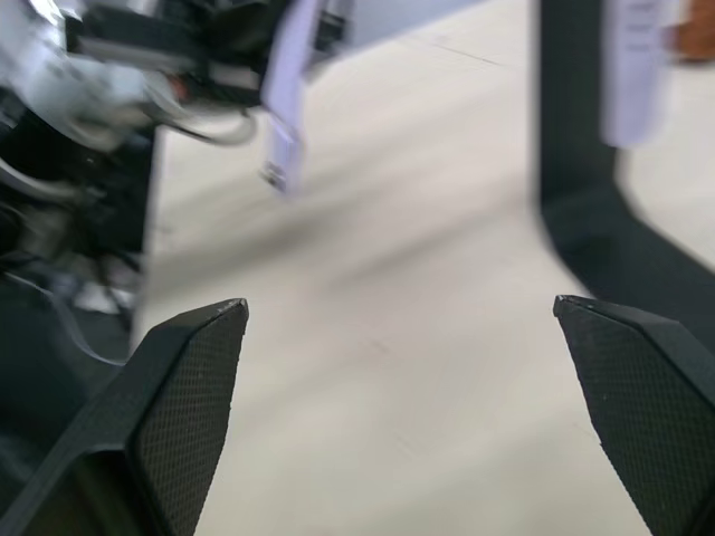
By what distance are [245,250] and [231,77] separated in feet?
0.48

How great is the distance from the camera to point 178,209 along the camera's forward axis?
1.285 feet

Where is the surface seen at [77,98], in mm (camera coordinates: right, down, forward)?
(-160, -97, 252)

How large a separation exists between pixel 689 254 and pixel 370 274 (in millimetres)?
161

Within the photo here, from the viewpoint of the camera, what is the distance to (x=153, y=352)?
0.07 meters

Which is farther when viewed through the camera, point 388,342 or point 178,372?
point 388,342

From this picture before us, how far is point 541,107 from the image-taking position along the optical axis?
208 mm

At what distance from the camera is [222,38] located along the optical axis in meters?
0.18

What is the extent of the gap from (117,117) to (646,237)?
1.004ft

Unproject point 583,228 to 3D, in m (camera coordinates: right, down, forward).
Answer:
(0.124, -0.021, 0.238)

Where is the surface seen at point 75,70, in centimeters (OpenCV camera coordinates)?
(-15.5, -10.9, 24.3)

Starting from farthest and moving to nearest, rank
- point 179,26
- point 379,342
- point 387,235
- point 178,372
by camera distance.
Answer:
point 387,235
point 379,342
point 179,26
point 178,372

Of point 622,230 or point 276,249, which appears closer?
point 622,230

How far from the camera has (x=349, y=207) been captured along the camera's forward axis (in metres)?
0.32

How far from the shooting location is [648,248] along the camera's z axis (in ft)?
0.71

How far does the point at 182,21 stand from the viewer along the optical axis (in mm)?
174

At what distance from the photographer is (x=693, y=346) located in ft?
0.23

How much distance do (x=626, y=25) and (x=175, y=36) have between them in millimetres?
176

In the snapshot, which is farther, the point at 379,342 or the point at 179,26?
the point at 379,342

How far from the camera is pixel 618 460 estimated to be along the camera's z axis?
3.10 inches

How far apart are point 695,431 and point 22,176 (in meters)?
0.34

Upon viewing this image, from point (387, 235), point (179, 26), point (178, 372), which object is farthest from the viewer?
point (387, 235)

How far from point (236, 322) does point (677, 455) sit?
0.08 metres
